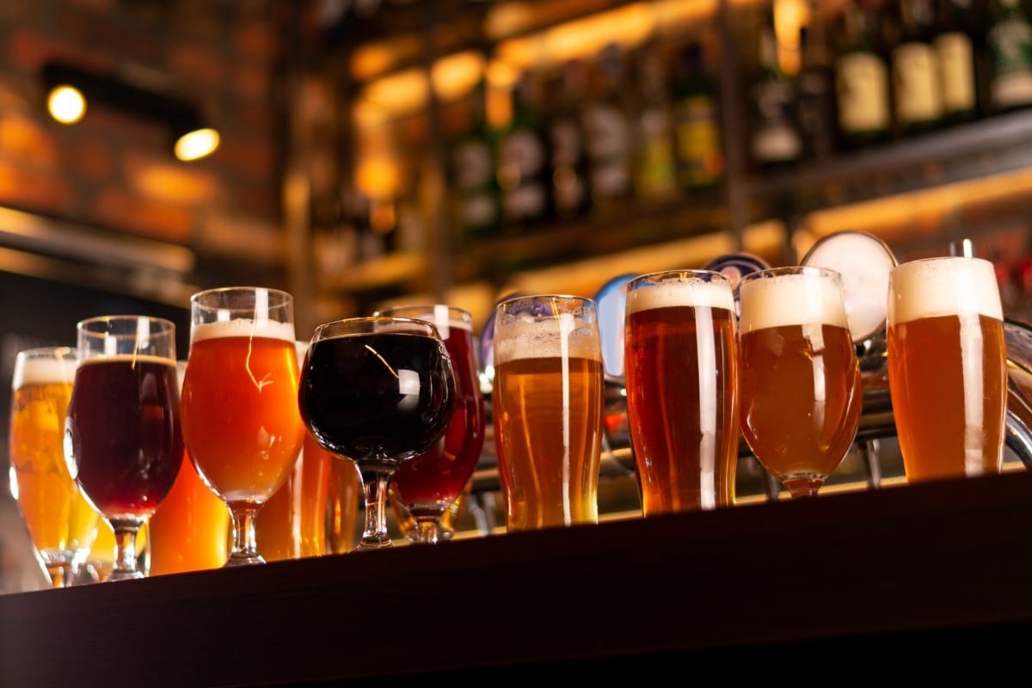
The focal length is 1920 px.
> Which is the closer of the two, the pint glass at pixel column 683, row 390 or the blurred bottle at pixel column 608, row 132?
the pint glass
> How far is the wheat beer glass at pixel column 242, row 402 from me, looking through this camera? Use feet. Roughly is fine.
4 ft
> Where along the depth axis is the spot at pixel column 108, row 31, counting from the camera? Use feet. Roughly is fine.
11 ft
> Estimate how far the blurred bottle at pixel column 608, row 132 lies from the wheat beer glass at pixel column 242, row 402 in the physical scene. Use feet. Roughly is fine.
6 ft
> what is distance of the spot at pixel column 790, row 419 to the camera
Use feet. Roughly is fine.
4 ft
> What distance is the spot at pixel column 90, row 393 from the camera at? Use feet. Roughly is fine.
4 ft
